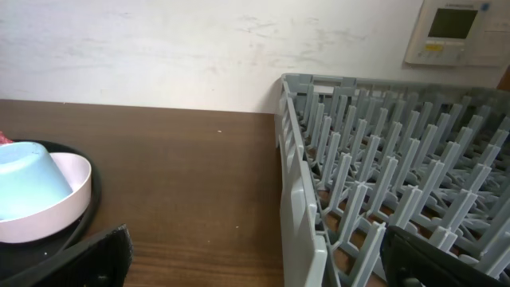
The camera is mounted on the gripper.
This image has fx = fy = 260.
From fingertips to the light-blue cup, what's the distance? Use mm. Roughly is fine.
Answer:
about 282 millimeters
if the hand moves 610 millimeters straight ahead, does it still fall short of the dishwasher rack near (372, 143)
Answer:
no
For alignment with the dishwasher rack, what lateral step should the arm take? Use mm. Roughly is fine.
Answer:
right 167 millimeters
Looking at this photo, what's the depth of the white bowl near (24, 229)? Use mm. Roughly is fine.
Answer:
about 259 millimeters
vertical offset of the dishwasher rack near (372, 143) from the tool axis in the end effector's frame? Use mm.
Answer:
down 81 millimeters
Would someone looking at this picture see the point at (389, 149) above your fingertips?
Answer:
yes
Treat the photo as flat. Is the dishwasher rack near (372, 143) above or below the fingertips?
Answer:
above
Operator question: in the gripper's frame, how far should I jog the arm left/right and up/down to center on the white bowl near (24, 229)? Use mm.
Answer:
left 232 millimeters / down 117 millimeters
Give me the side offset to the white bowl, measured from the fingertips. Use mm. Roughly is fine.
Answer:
left 232 millimeters
